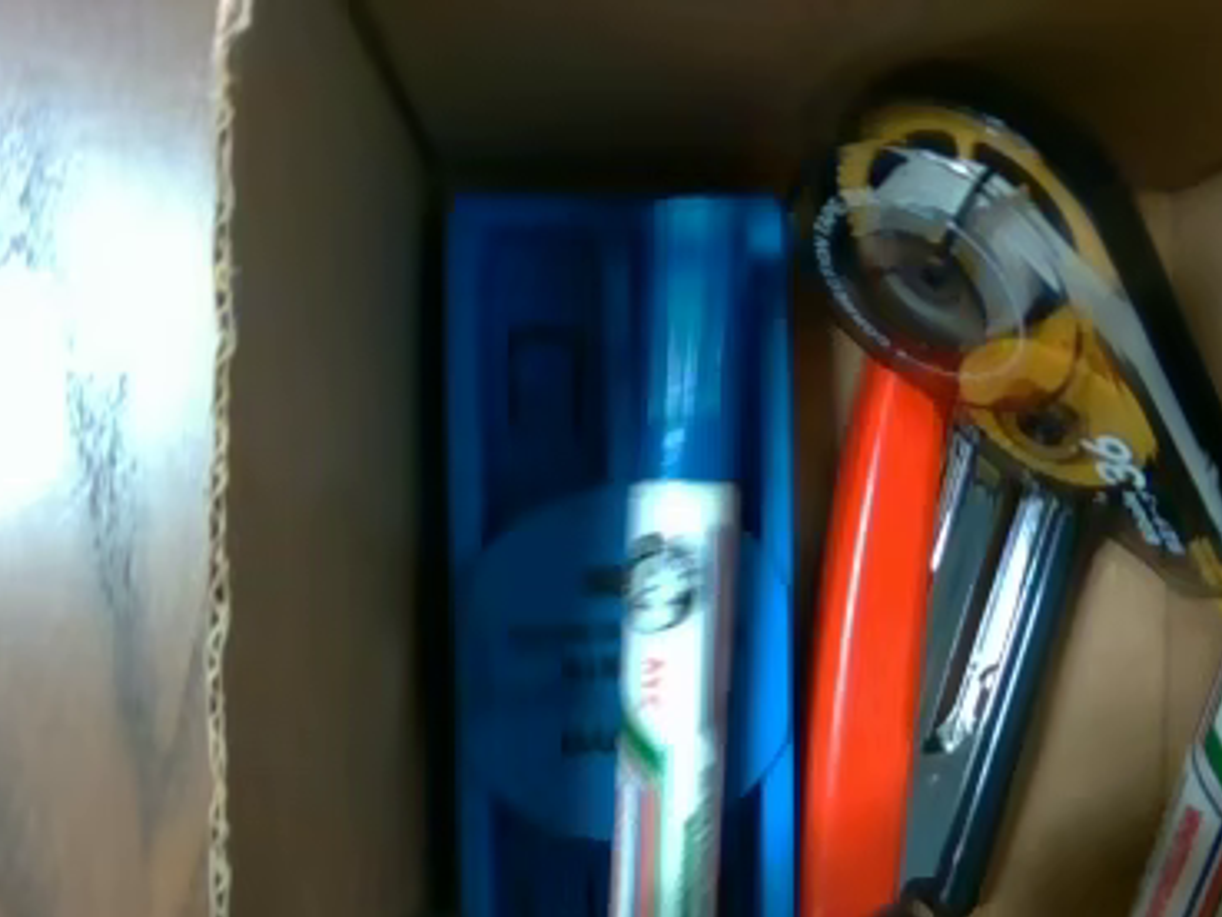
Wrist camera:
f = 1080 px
(1) If the blue pen at (x=685, y=500) were slid to the blue cap at (x=702, y=227), which way would it move in the image, down or up?
a) up
b) down
Solution: a
(2) So if the blue pen at (x=685, y=500) were to go to where the blue case at (x=546, y=254) is, what's that move in the camera's left/right, up/down and forward/back?
a) left 21 millimetres, then down 39 millimetres, then forward 17 millimetres
b) right 21 millimetres, then down 39 millimetres, then forward 17 millimetres
c) right 21 millimetres, then up 39 millimetres, then forward 17 millimetres
d) left 21 millimetres, then up 39 millimetres, then forward 17 millimetres
Solution: d
(3) Compared with 30 millimetres, is the blue cap at (x=702, y=227) wider?
a) Yes
b) No
Solution: b
